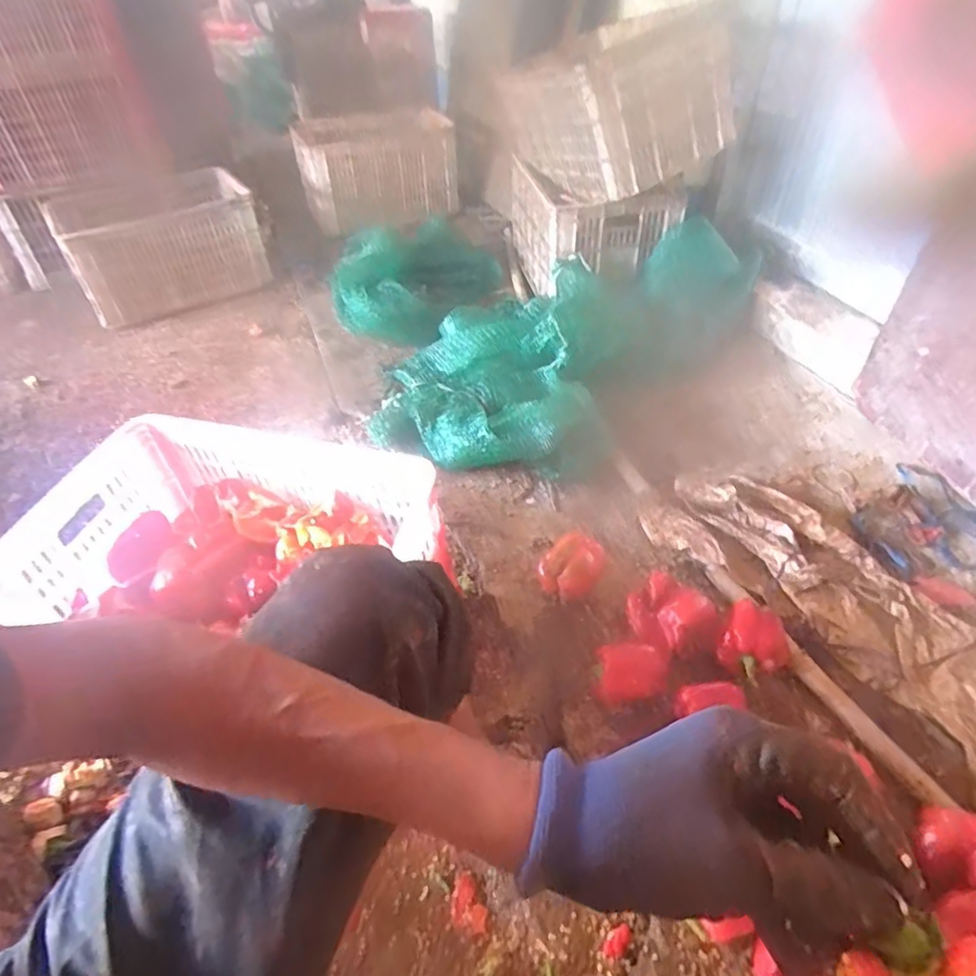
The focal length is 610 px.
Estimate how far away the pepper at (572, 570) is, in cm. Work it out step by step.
Edge pixels: (590, 537), (551, 596)
True size ≈ 11.0 cm
Size in the image = √((590 - 551)² + (596 - 537)²) = 71 px
Depth = focal length · true size / size in the image = 610 · 11.0 / 71 = 94.5 cm
